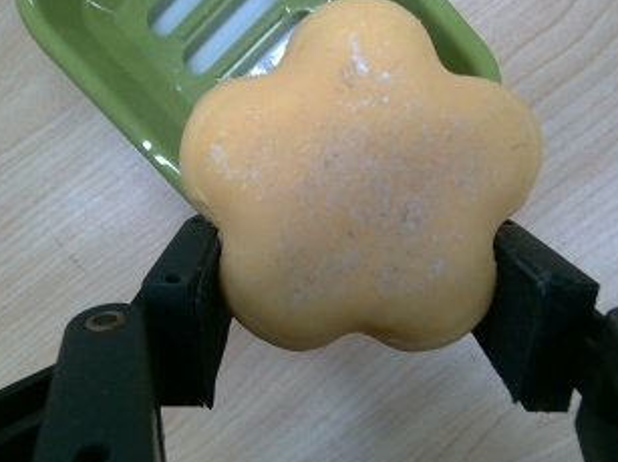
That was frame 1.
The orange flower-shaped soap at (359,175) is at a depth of 7.4cm.
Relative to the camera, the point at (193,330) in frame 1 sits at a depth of 7.3cm.
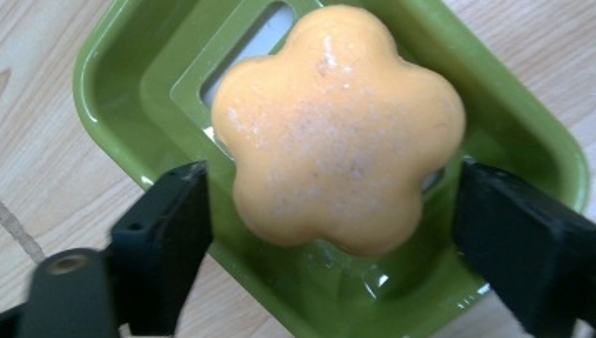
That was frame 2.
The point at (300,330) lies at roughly 11.0cm from the camera.
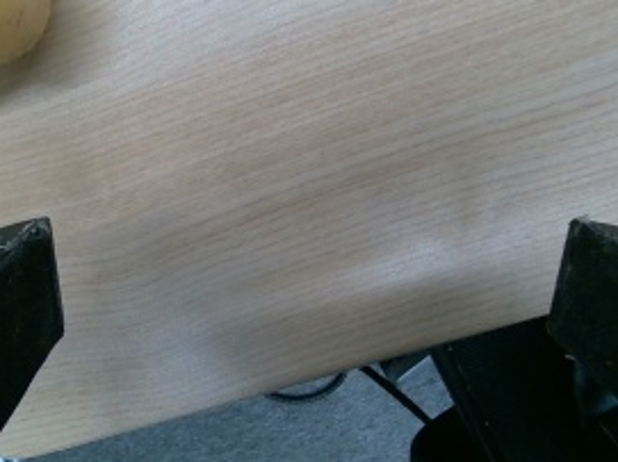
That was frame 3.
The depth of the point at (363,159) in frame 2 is 8.9cm.
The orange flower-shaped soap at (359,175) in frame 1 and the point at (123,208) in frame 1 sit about 12.3cm from each other.
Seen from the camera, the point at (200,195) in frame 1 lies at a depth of 7.8cm.
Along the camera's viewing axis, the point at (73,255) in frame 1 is 17.2cm out.
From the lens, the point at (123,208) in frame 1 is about 16.8cm away.
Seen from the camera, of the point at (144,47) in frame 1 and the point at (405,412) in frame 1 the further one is the point at (405,412) in frame 1.
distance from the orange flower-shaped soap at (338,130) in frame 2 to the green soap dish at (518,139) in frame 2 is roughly 4.5cm
